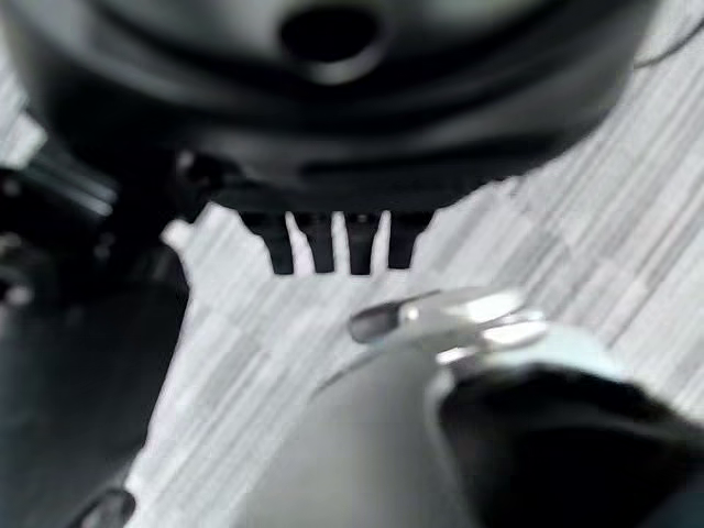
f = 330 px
The depth of pixel x=106, y=383 is 60 mm.
The straight-line distance between pixel x=437, y=447 and pixel x=634, y=80 is 825 mm.
Pixel x=359, y=294 appears at a camera distance of 589 mm.
